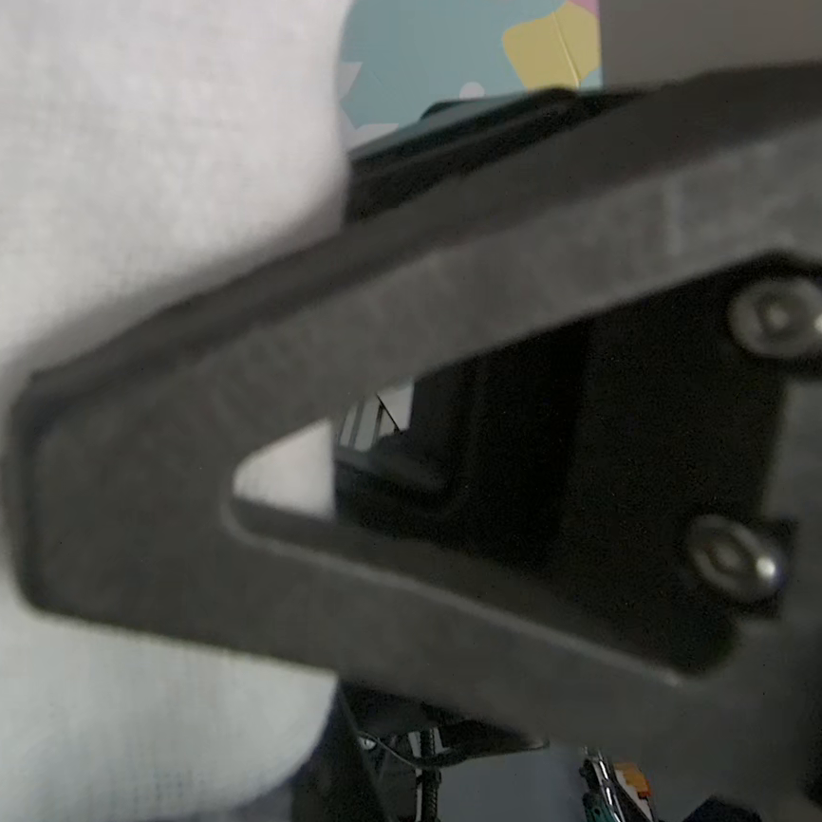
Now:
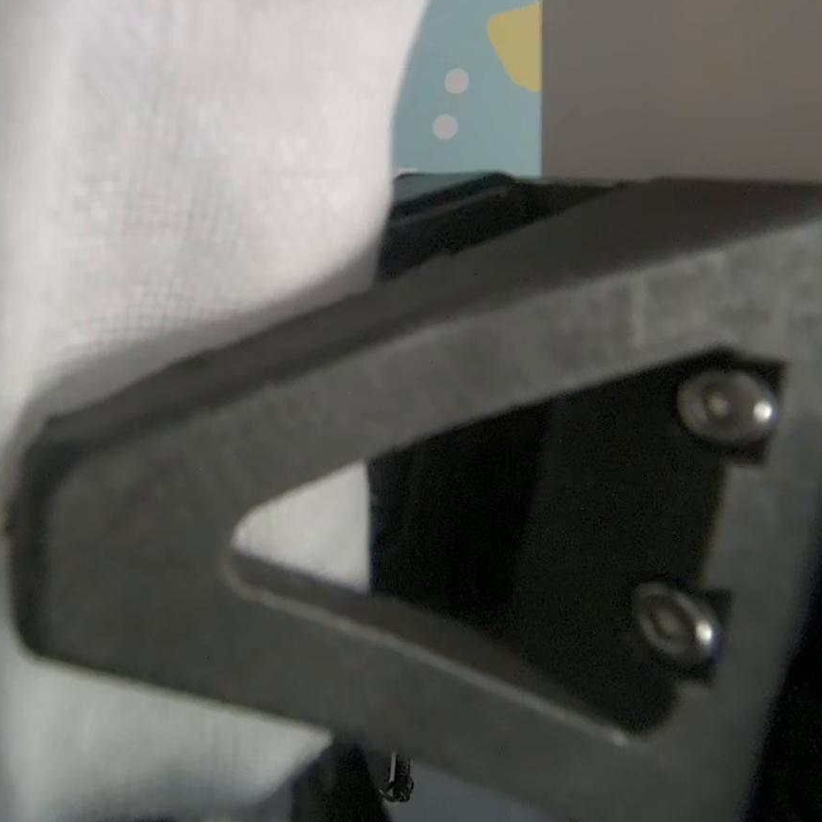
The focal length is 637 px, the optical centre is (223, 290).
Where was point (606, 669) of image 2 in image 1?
moved
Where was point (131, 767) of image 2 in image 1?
moved
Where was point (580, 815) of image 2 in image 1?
moved
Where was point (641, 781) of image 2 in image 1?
moved
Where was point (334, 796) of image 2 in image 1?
on the gripper
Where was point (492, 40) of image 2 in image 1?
[507, 52]
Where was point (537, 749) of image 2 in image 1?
moved
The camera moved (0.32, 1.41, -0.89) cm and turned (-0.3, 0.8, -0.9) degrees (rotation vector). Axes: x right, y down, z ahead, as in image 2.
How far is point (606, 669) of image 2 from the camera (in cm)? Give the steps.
Same point in image 1: it moved, so can't triangulate
Estimated depth ~ 6.8 cm
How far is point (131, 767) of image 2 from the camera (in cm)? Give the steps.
Same point in image 1: it moved, so can't triangulate
Estimated depth ~ 5.8 cm
